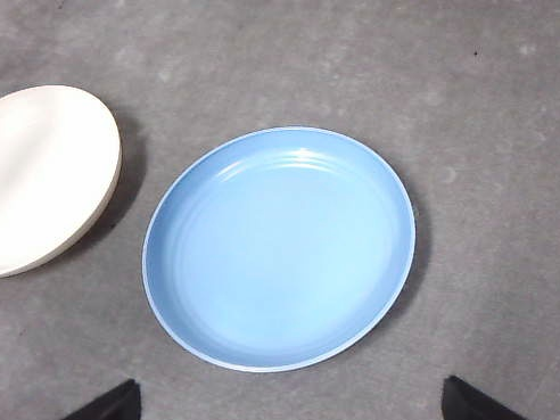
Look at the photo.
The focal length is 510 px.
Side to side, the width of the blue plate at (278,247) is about 8 inches.
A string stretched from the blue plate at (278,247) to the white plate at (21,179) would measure 10 inches.
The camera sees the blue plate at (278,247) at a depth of 15 inches.
